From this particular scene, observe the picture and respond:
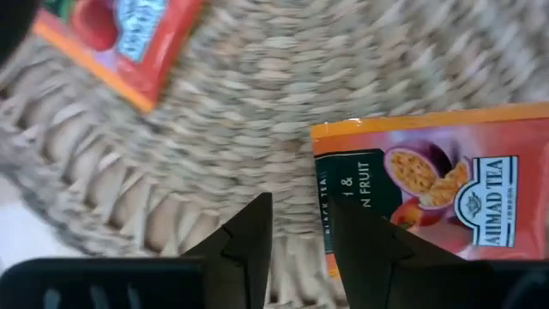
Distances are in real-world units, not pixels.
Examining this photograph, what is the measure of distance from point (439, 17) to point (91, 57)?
132 mm

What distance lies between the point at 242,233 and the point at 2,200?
0.535 ft

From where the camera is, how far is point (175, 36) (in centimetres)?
10.4

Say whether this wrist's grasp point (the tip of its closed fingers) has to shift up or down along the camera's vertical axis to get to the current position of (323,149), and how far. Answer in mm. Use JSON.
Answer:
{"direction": "up", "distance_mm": 22}

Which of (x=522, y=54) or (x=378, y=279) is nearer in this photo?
(x=378, y=279)

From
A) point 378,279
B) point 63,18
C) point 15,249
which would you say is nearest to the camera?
point 378,279

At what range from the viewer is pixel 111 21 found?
0.11 metres

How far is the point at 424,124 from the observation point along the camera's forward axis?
3.83 inches

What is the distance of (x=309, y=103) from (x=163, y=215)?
87 millimetres

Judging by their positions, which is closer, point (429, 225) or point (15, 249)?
point (429, 225)

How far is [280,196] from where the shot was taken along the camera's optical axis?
0.12m

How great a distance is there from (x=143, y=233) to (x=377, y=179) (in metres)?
0.11

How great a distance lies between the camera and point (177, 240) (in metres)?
0.14

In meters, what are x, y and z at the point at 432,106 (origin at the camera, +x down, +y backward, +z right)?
(-0.019, -0.100, 0.057)

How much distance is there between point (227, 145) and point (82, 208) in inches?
3.37

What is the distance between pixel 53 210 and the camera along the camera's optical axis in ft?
0.47

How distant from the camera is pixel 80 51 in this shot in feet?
0.37

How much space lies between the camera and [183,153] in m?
0.12

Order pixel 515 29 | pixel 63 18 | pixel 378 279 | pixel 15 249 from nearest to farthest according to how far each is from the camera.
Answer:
pixel 378 279, pixel 515 29, pixel 63 18, pixel 15 249

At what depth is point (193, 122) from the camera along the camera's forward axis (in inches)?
4.64

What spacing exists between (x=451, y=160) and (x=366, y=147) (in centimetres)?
2.9

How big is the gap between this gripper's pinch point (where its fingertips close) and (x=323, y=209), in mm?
11

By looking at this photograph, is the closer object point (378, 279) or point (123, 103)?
point (378, 279)

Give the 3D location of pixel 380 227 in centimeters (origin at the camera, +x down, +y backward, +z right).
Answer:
(1.9, -7.4, 2.8)

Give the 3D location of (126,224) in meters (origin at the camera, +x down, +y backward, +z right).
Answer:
(0.033, -0.137, -0.075)

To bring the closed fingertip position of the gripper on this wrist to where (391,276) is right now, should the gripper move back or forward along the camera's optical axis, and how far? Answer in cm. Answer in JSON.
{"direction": "back", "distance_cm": 5.1}

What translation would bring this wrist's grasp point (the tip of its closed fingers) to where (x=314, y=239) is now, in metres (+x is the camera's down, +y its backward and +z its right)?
(0.017, -0.013, 0.007)
